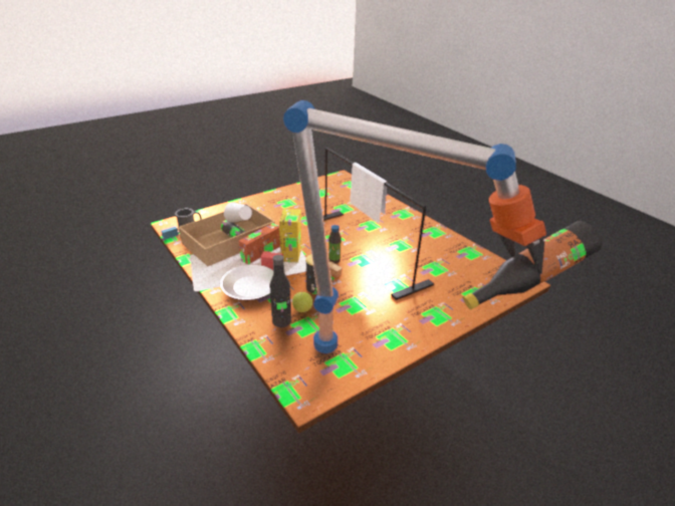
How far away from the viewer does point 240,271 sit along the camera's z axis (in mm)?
1547

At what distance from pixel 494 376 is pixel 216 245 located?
1369mm

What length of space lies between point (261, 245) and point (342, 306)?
39.5cm

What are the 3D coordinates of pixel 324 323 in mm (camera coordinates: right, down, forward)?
(-34, 189, 1221)

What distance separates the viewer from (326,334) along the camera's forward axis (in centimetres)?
124.3

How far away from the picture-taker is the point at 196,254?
5.358 feet

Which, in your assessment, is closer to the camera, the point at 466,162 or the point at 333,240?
the point at 466,162

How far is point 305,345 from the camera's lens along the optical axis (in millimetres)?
1288

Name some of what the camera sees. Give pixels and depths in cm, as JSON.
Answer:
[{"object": "bottle", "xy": [553, 262], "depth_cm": 96.3}, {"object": "plate", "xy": [247, 281], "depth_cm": 152.0}, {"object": "box", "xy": [290, 235], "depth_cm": 156.6}, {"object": "cup", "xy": [237, 212], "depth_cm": 165.8}]

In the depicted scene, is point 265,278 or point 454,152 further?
point 265,278

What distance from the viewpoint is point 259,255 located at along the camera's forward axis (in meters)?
1.64

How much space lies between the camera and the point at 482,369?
2123 mm

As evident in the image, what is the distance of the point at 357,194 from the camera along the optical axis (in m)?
1.62

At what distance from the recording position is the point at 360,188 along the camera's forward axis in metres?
1.60

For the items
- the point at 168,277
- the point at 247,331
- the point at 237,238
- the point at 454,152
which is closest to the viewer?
the point at 454,152

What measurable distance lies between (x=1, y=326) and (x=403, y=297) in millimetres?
2091

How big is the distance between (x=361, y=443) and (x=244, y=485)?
46.4 centimetres

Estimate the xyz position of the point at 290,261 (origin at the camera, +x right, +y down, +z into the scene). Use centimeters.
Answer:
(-16.8, 3.1, 162.6)
